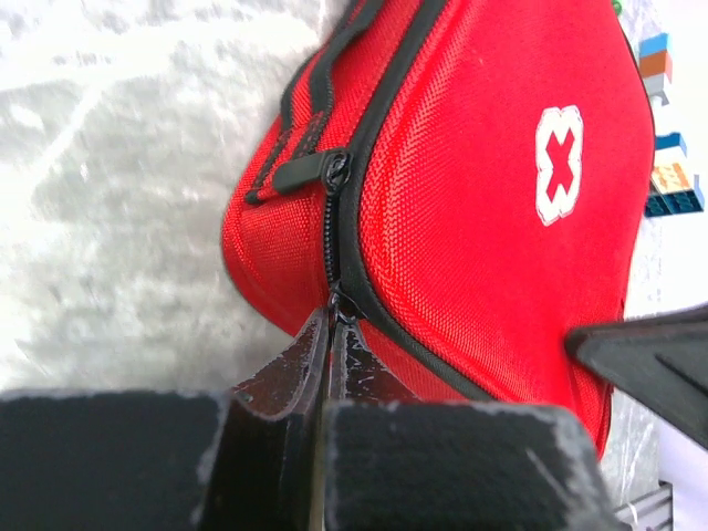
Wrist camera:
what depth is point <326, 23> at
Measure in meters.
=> The z-distance from the camera to point <326, 23> is 0.234m.
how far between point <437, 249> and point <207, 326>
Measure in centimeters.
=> The straight-line distance between point <437, 249> and point <207, 326> is 10.4cm.
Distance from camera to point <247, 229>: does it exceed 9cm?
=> Yes
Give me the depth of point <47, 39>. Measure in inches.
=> Point <47, 39> appears at a camera distance of 6.0in.
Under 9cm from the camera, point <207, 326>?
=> No
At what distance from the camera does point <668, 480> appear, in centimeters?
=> In this image, the depth of point <668, 480> is roughly 61.5cm.
